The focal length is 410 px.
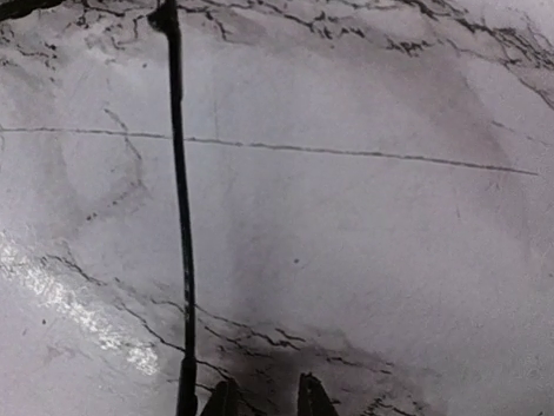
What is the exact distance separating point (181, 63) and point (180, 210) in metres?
0.037

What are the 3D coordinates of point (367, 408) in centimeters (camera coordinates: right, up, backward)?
(2.5, -5.5, -10.2)

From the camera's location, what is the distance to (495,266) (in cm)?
10.2

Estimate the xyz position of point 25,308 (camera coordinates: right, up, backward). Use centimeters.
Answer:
(-7.0, -2.8, -9.6)

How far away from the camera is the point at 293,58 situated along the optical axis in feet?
0.318

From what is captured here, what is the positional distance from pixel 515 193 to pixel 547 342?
0.050m

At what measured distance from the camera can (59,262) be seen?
96mm

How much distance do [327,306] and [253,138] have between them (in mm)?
46

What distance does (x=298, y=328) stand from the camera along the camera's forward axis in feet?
0.327

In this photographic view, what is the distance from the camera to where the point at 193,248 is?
0.320 ft

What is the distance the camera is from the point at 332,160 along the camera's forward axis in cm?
9.8

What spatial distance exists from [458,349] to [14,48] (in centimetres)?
15.2

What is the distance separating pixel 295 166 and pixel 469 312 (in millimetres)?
63

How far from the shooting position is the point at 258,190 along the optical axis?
0.321ft

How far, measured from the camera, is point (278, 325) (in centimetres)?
9.9

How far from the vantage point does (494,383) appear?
0.340 feet

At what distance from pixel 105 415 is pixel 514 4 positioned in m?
0.172

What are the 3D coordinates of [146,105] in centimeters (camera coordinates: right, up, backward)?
(-3.2, 2.5, -9.5)
